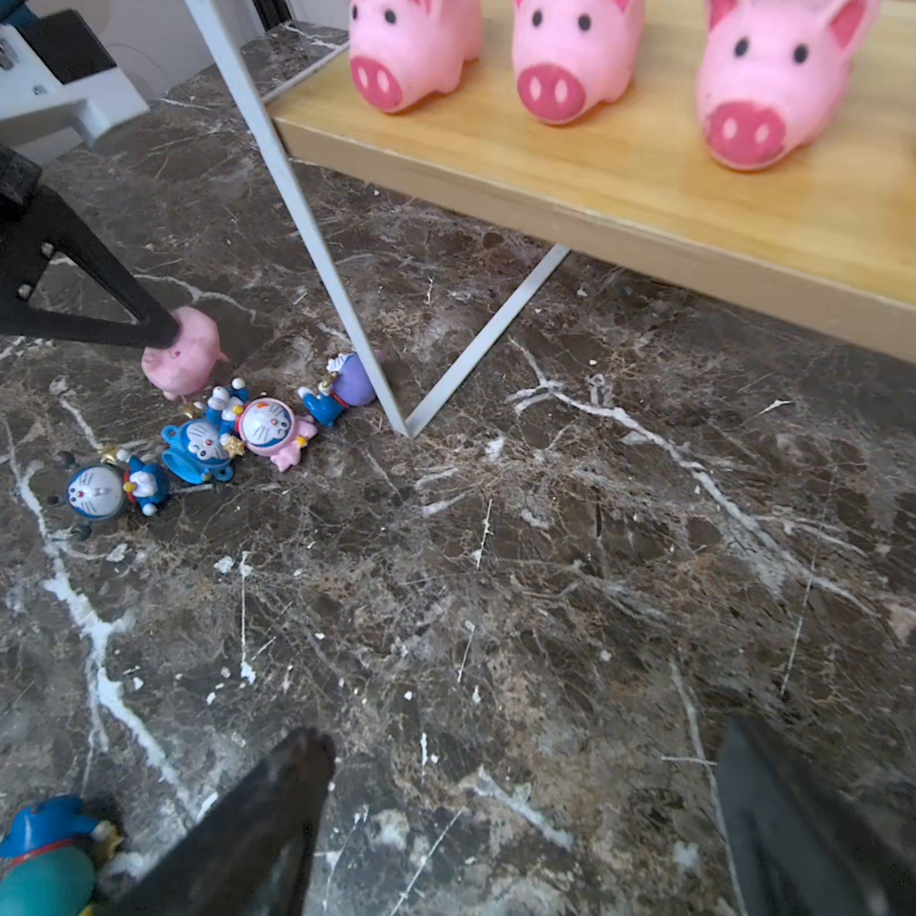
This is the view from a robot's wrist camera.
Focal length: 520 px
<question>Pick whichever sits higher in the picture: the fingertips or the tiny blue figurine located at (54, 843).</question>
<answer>The fingertips.</answer>
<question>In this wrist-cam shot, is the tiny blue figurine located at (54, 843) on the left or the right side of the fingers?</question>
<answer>Left.</answer>
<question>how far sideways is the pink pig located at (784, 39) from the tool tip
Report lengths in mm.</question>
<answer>49 millimeters right.</answer>
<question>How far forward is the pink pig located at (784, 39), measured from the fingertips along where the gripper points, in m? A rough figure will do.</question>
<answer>Roughly 0.06 meters.</answer>
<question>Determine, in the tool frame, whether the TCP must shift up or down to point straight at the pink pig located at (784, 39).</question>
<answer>Up.</answer>
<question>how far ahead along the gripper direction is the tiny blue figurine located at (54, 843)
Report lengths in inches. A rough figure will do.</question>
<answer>Roughly 2 inches.</answer>
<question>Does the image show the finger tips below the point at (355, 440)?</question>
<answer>Yes.</answer>
